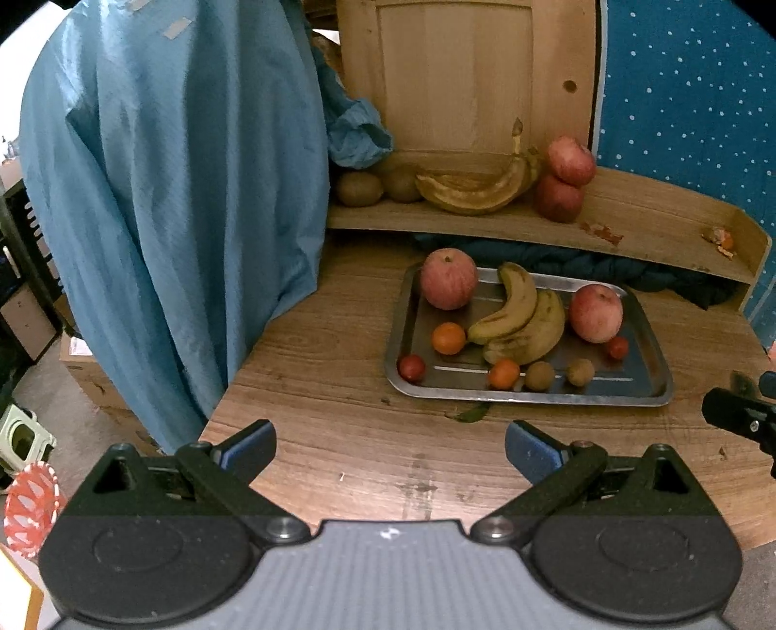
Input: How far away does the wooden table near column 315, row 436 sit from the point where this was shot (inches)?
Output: 13 inches
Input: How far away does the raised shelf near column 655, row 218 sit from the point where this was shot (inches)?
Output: 17 inches
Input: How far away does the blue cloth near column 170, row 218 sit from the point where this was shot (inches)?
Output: 10 inches
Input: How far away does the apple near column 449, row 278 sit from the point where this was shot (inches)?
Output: 15 inches
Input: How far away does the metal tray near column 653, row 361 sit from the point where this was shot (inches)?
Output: 13 inches
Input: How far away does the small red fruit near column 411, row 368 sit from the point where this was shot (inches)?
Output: 14 inches
